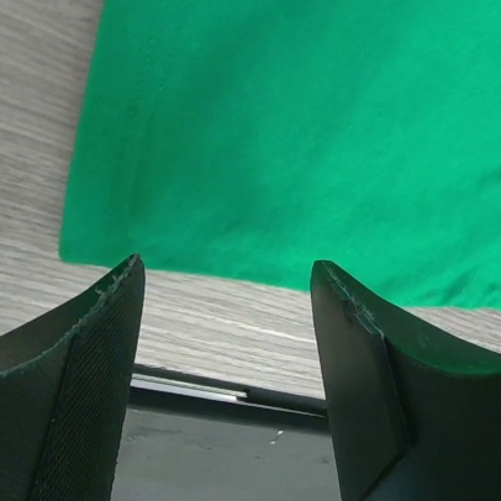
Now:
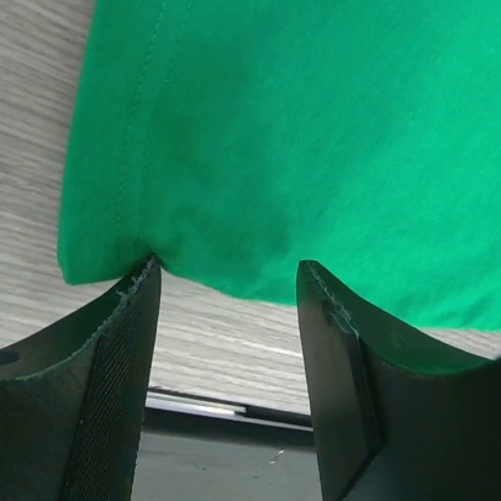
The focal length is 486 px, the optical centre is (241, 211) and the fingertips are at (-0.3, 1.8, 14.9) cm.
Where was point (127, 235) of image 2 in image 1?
[124, 227]
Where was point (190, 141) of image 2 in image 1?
[182, 140]
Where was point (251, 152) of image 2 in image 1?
[235, 149]
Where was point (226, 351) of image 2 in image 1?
[224, 333]
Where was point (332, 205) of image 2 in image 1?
[311, 195]
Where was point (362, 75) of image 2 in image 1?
[330, 79]
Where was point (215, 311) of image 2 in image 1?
[213, 295]
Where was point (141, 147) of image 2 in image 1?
[137, 147]
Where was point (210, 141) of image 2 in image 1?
[199, 140]
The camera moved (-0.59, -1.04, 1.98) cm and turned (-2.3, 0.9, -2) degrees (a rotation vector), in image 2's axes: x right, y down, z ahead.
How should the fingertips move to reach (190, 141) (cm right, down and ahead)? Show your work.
In image 1: (182, 140)
Lens distortion: small
Corrected for the turn = (182, 140) rotated by (2.3, -0.9, 2) degrees = (177, 118)
Parallax in y = 118 - 141 = -23 px
Pixels from centre = 118 - 211 = -93 px
Depth = (focal length * move down - pixels from centre * move ahead) / parallax = (486 * (-1.04) - (-93) * 1.98) / (-23) = (-505.44 - (-184.14)) / (-23) = -321.3 / (-23) = 14.0 cm
Right of the camera = (x - centre x) * depth / focal length = (190 - 241) * 14.0 / 486 = -1.5 cm
Down from the camera = (y - centre y) * depth / focal length = (141 - 211) * 14.0 / 486 = -2.0 cm
From the fingertips = (right, down, depth) - fingertips = (-1.5, -2.0, 14.0) - (-0.3, 1.8, 14.9) = (-1.2, -3.8, -0.9) cm
Would closing now pinch that exact spot? no
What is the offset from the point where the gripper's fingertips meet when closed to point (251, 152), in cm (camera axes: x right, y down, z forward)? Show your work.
In image 1: (235, 149)
Lens distortion: small
Corrected for the turn = (235, 149) rotated by (2.3, -0.9, 2) degrees = (230, 129)
Parallax in y = 129 - 152 = -23 px
Pixels from centre = 129 - 211 = -82 px
Depth = (focal length * move down - pixels from centre * move ahead) / parallax = (486 * (-1.04) - (-82) * 1.98) / (-23) = (-505.44 - (-162.36)) / (-23) = -343.08 / (-23) = 14.9 cm
Right of the camera = (x - centre x) * depth / focal length = (251 - 241) * 14.9 / 486 = 0.3 cm
Down from the camera = (y - centre y) * depth / focal length = (152 - 211) * 14.9 / 486 = -1.8 cm
From the fingertips = (right, down, depth) - fingertips = (0.3, -1.8, 14.9) - (-0.3, 1.8, 14.9) = (0.6, -3.6, 0.0) cm
Would closing now pinch that exact spot? no
